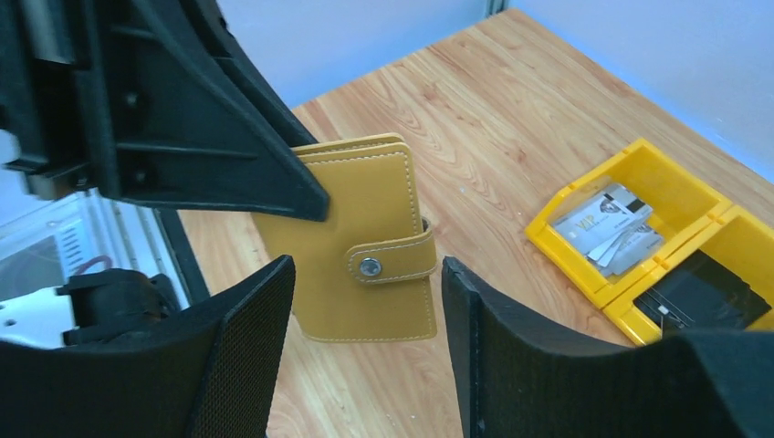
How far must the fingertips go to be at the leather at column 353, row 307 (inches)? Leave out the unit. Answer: 2
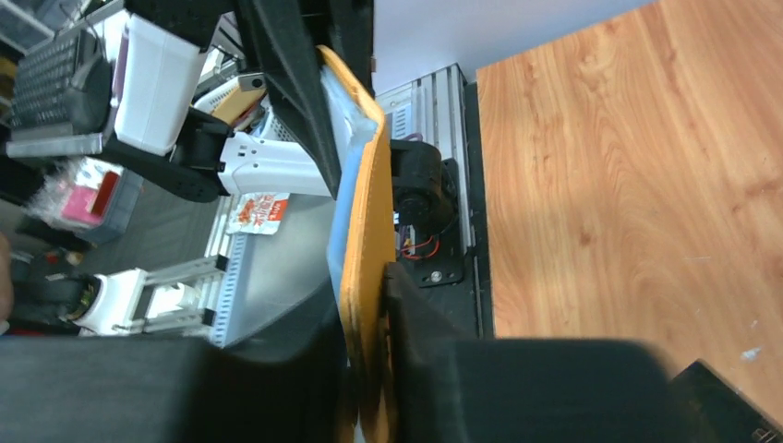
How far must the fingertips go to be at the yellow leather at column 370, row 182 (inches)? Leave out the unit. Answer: 2
